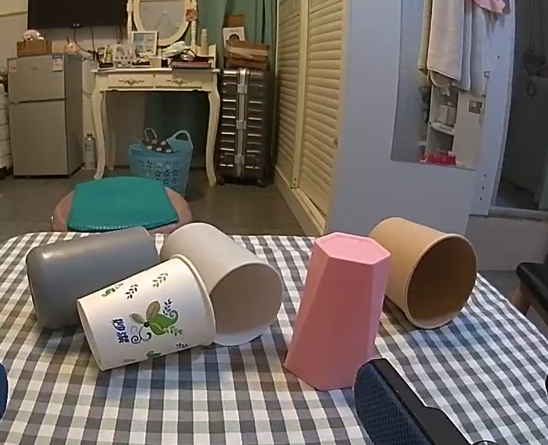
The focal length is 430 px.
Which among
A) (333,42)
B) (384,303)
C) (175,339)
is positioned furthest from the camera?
(333,42)

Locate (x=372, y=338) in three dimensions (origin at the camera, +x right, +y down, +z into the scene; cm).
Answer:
(7.0, 7.8, 28.5)

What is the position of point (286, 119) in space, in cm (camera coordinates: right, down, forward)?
(8.9, -59.9, 248.7)

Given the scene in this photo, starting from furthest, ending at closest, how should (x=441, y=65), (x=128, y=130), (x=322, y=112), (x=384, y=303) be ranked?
(x=128, y=130)
(x=322, y=112)
(x=441, y=65)
(x=384, y=303)

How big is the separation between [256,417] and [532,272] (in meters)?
0.628

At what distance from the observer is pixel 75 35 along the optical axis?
2.548 metres

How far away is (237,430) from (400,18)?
1.467 meters

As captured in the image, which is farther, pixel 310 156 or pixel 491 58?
pixel 310 156

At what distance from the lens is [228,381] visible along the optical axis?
11.05 inches

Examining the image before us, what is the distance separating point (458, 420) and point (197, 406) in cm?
18.0

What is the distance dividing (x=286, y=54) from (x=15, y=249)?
2328 millimetres

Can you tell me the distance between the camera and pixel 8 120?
236.6 cm

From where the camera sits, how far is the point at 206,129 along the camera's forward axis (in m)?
2.718

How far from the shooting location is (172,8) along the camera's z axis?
100.41 inches

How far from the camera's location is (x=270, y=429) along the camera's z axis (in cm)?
24.2

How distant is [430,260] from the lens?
41.5 cm

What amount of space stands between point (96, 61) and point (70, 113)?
417 millimetres

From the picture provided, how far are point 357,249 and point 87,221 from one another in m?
0.511

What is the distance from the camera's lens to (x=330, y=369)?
11.12 inches

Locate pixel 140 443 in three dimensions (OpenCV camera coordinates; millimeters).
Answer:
(-72, 128, 216)

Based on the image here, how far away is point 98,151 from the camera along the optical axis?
2504mm

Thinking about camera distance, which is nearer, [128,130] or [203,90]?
[203,90]

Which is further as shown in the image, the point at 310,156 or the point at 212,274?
the point at 310,156
